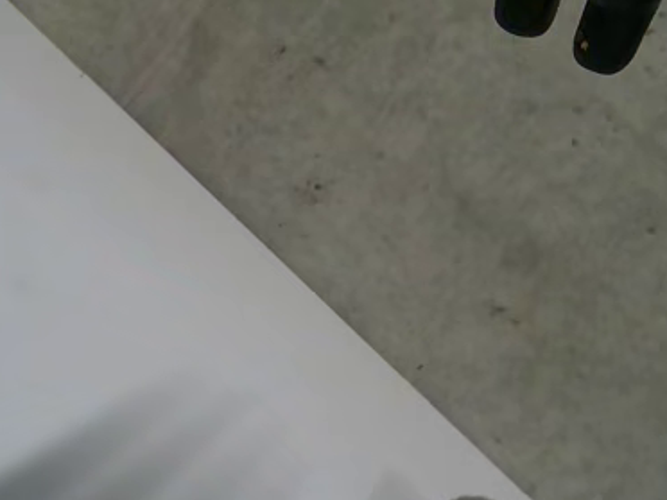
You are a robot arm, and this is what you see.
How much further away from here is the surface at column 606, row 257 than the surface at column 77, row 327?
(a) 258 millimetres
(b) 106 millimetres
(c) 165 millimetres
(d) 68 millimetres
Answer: (a)
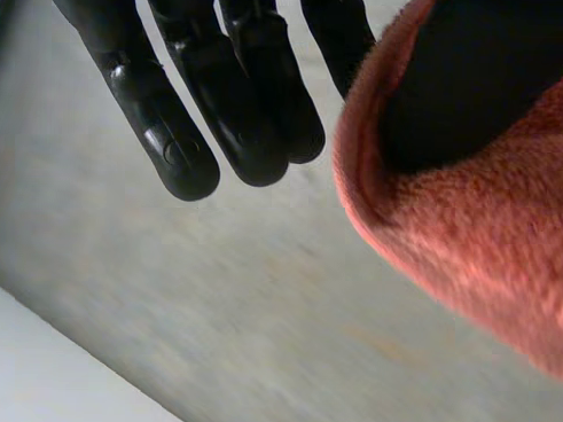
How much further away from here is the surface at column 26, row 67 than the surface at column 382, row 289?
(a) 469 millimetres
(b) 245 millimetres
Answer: (a)
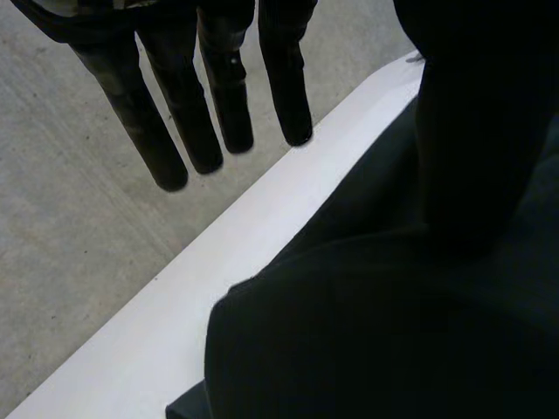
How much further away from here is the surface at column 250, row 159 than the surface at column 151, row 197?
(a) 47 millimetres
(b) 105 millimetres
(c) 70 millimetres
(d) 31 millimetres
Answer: (b)
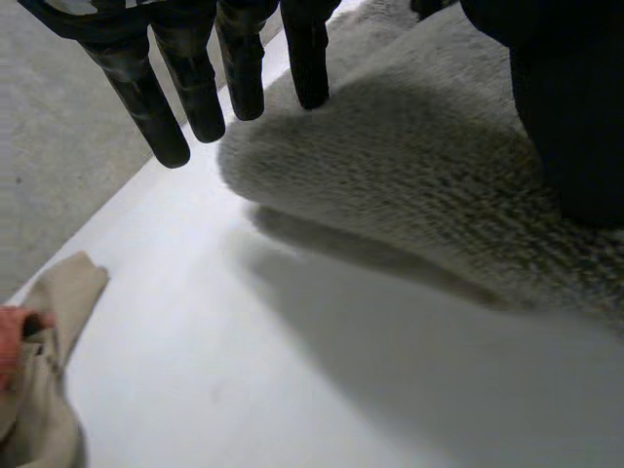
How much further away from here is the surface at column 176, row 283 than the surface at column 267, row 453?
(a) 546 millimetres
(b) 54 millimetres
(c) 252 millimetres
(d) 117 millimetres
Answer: (d)
